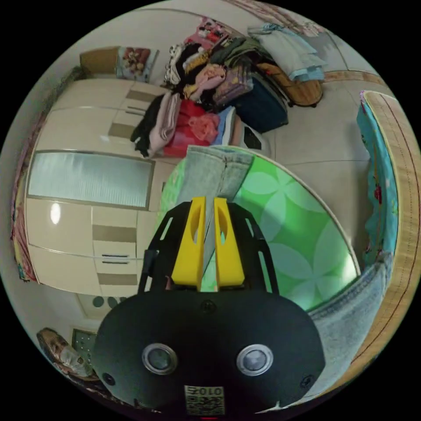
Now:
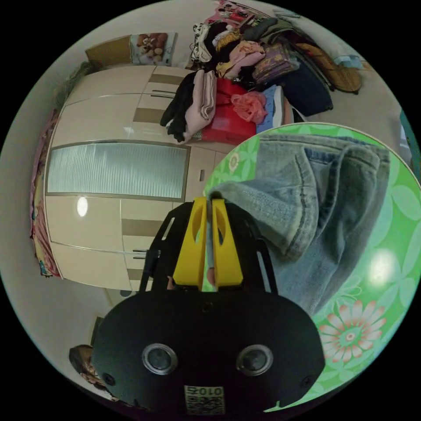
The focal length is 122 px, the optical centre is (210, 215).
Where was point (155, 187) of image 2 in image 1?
[123, 196]
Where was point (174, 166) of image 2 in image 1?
[140, 178]
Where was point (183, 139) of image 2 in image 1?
[147, 155]
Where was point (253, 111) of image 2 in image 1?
[206, 131]
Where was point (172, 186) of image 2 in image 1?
[137, 196]
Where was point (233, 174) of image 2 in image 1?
[174, 187]
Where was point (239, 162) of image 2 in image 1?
[177, 176]
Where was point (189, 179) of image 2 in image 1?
[153, 190]
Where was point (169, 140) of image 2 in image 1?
[137, 155]
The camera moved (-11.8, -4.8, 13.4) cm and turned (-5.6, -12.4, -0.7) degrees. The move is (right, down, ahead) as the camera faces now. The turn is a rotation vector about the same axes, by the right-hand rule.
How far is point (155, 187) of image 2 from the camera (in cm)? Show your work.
Same point in image 1: (123, 196)
Lens distortion: too large to triangulate
Depth: about 88.7 cm
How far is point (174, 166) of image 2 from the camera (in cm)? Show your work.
Same point in image 1: (140, 178)
Lens distortion: too large to triangulate
Depth: about 89.7 cm
